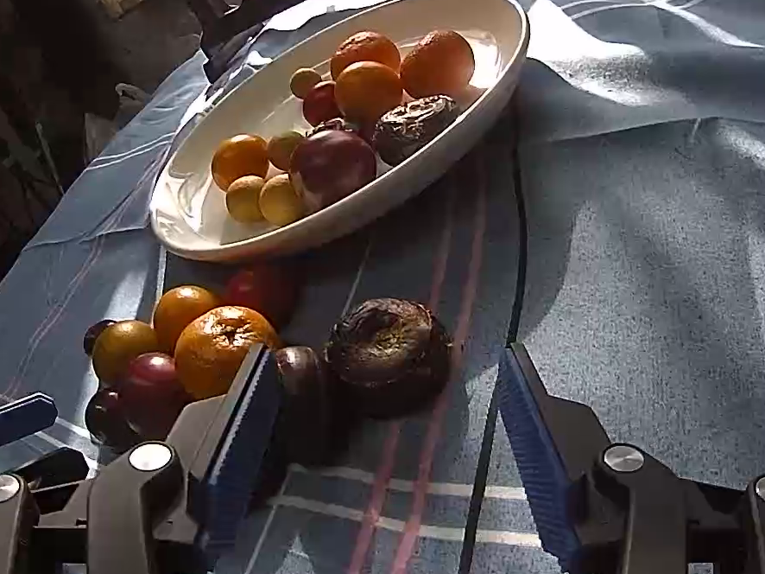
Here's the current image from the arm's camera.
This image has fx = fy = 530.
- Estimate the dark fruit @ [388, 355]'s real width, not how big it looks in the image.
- 38 millimetres
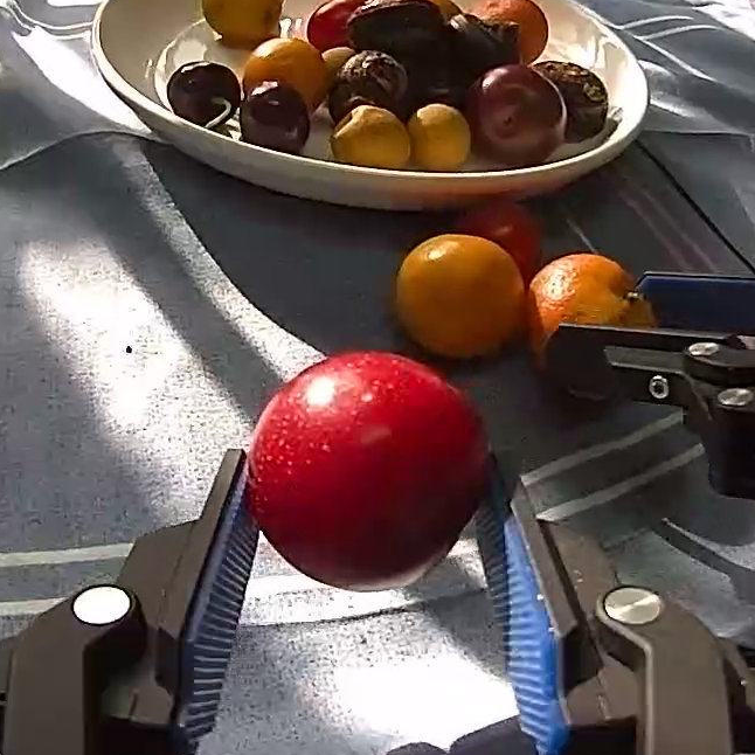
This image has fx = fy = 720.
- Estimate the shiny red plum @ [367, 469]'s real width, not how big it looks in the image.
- 37 millimetres
